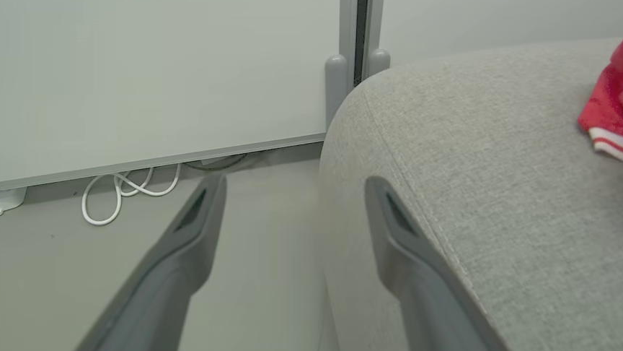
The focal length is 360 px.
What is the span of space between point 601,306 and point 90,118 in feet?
2.302

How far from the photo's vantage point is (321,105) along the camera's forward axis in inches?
26.93

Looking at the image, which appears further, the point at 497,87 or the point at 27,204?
the point at 27,204

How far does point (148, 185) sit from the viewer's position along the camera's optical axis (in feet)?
2.417

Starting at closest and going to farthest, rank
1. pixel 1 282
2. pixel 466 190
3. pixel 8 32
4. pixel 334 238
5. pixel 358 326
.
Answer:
1. pixel 466 190
2. pixel 358 326
3. pixel 334 238
4. pixel 8 32
5. pixel 1 282

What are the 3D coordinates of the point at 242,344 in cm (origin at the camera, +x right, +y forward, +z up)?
(-9.6, 48.8, -23.4)

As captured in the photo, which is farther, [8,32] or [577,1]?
[577,1]

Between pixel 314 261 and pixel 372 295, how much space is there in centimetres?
36.4

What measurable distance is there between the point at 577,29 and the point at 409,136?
658mm

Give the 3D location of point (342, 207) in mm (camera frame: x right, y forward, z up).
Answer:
(25, 296, -27)

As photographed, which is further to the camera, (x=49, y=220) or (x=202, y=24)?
(x=49, y=220)

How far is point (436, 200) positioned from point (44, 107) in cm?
65.6

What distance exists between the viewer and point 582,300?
0.146 m

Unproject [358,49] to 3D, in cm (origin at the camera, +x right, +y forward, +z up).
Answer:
(8.3, 63.3, 22.7)

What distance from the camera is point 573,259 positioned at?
158mm

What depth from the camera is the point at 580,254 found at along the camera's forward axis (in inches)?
6.26

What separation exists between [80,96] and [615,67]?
2.251 ft

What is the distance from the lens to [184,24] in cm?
53.8

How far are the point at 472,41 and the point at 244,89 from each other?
0.433m

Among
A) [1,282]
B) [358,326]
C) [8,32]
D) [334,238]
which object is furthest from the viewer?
[1,282]

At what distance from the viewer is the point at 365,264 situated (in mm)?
243

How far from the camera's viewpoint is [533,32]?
2.177 ft

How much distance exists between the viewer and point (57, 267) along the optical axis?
1.940 feet
